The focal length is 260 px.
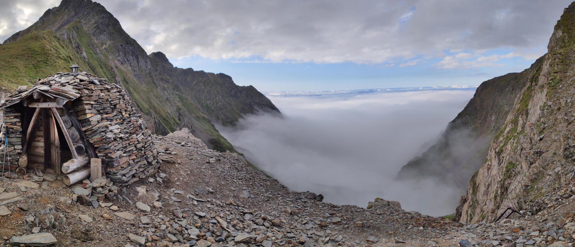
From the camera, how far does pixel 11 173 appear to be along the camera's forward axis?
40.9 feet

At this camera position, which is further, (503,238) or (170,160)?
(170,160)

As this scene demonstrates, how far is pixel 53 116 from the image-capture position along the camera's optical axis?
1303cm

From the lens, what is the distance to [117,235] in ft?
36.1

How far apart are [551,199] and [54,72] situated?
2144 inches

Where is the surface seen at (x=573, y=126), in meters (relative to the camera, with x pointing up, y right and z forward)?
(-0.20, 17.32, 15.80)

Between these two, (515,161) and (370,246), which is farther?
(515,161)

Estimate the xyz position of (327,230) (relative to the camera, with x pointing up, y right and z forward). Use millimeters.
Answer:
(-6959, 2590, 17000)

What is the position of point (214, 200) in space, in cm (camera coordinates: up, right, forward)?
(-526, -502, 1792)

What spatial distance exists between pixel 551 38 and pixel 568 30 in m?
1.62

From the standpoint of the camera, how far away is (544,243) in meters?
9.70

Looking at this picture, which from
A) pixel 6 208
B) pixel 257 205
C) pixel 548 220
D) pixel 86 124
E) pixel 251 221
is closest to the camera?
pixel 6 208

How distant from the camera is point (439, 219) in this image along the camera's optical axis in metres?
17.7

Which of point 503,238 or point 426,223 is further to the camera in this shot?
point 426,223

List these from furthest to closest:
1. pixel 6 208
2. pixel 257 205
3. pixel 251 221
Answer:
pixel 257 205, pixel 251 221, pixel 6 208

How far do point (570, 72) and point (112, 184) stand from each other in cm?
3273

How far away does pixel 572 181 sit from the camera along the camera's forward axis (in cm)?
1309

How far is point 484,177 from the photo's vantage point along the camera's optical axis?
28.5 meters

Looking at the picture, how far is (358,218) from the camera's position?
62.8ft

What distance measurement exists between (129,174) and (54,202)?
4003 mm

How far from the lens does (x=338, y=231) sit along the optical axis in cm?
1697

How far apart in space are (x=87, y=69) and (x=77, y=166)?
64176 millimetres

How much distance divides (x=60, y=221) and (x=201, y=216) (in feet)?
21.0
